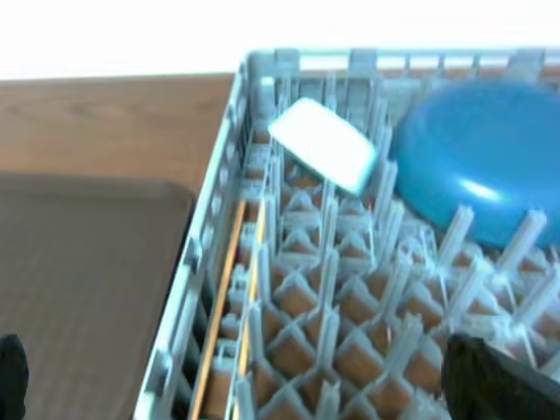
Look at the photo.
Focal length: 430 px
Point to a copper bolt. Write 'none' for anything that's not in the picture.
none

Say which is nearer to the lens: pixel (x=89, y=21) or pixel (x=118, y=243).
pixel (x=118, y=243)

